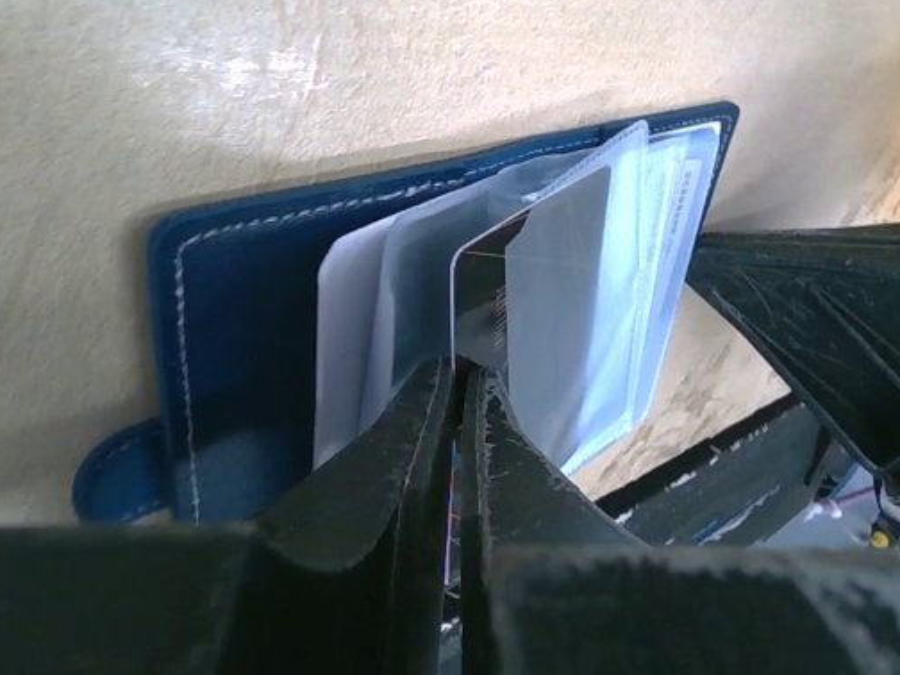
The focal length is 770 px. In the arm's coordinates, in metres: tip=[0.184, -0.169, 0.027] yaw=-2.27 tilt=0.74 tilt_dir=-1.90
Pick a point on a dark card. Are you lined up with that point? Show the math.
Dark card: at (490, 290)
Spot straight below the gripper: (416, 341)
Error right in the image ≈ 0.017 m
Error up in the image ≈ 0.008 m
Image right, in the arm's axes = (cos(yaw), sin(yaw)) = (cos(-2.27), sin(-2.27)) = (-0.644, -0.765)
Image up, in the arm's axes = (-sin(yaw), cos(yaw)) = (0.765, -0.644)
Move = error right × image right + error up × image up = 0.017 × (-0.644, -0.765) + 0.008 × (0.765, -0.644) = (-0.005, -0.018) m
New position = tip + move = (0.184, -0.169) + (-0.005, -0.018) = (0.179, -0.187) m
Length of the move = √((-0.005)² + (-0.018)²) = 0.019 m
Lined up (within 0.02 m)? 0.019 < 0.02, so yes
